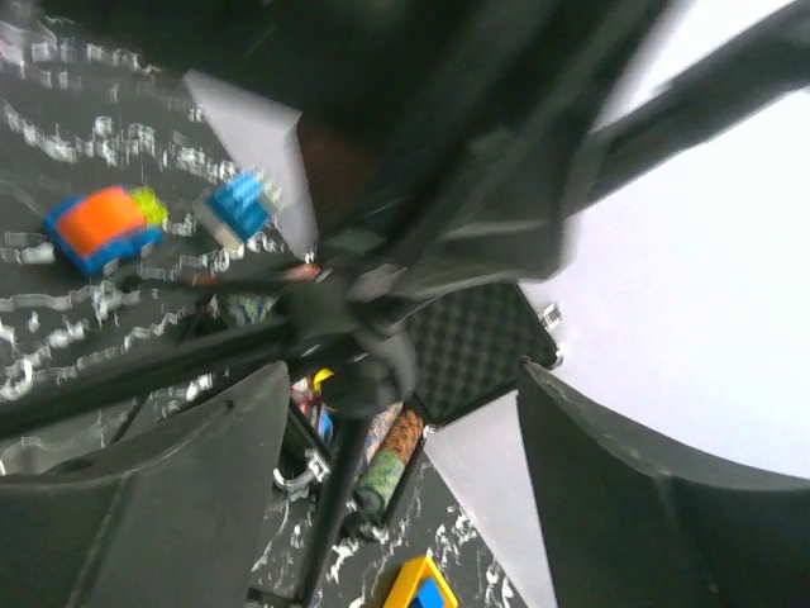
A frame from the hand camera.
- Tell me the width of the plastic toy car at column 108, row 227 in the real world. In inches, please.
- I'd put it at 2.6 in.
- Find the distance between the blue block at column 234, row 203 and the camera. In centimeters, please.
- About 56.8 cm from the camera.
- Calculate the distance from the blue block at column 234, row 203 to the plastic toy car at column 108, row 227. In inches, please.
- Straight line: 7.6 in.
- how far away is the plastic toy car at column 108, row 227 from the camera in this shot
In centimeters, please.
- The depth is 38.8 cm.
